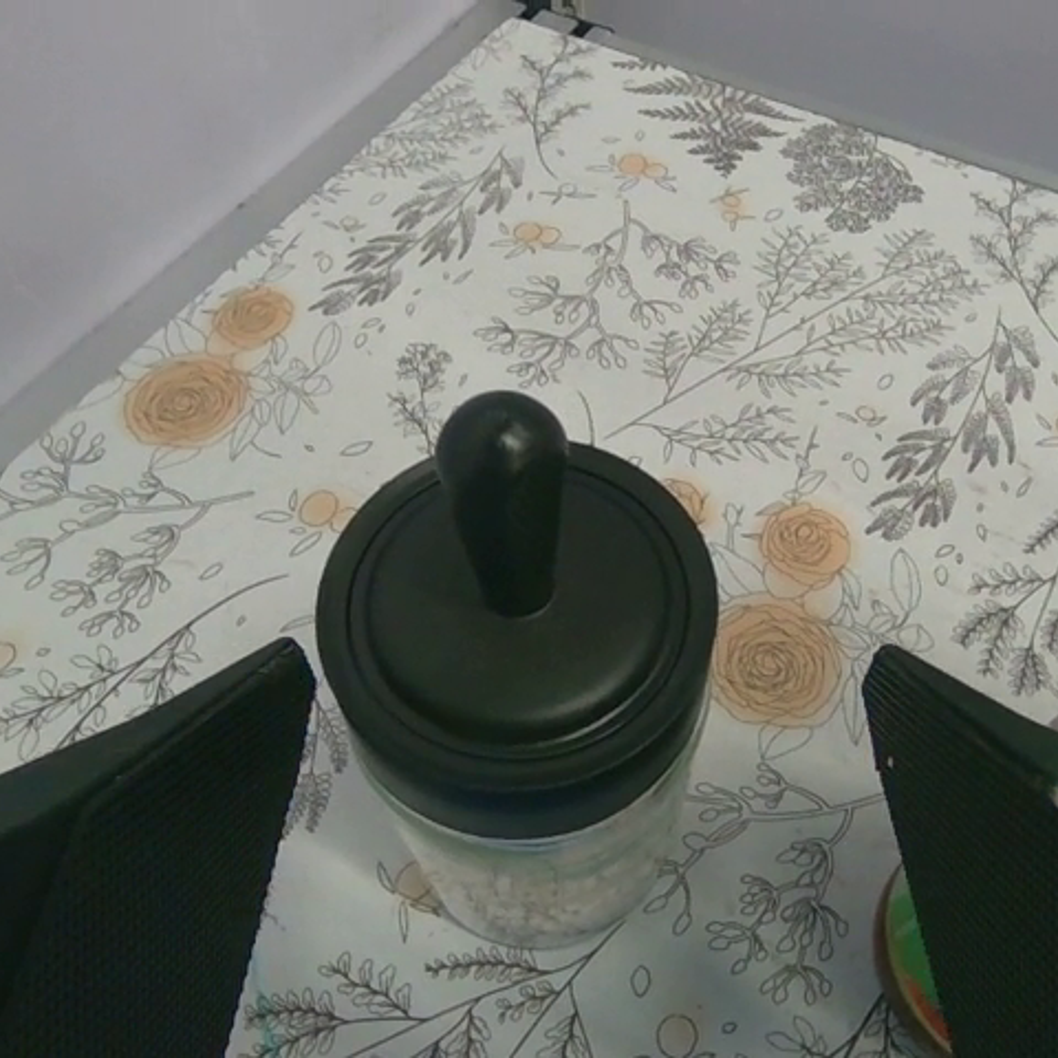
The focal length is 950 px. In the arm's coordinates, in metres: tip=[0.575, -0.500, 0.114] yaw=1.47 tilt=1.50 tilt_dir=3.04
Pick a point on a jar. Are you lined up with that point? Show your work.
Jar: pixel (519, 578)
Going straight down, the gripper lands at: (590, 658)
Error right in the picture ≈ -0.010 m
Error up in the picture ≈ 0.000 m
Picture right, in the arm's axes = (cos(yaw), sin(yaw)) = (cos(1.47), sin(1.47)) = (0.101, 0.995)
Picture up, in the arm's axes = (-sin(yaw), cos(yaw)) = (-0.995, 0.101)
Move = error right · picture right + error up · picture up = -0.010 · (0.101, 0.995) + 0.000 · (-0.995, 0.101) = (-0.001, -0.010) m
Target = tip + move = (0.575, -0.500) + (-0.001, -0.010) = (0.574, -0.510) m
Distance to move = √((-0.001)² + (-0.010)²) = 0.010 m
Lined up (within 0.02 m)? 0.010 < 0.02, so yes
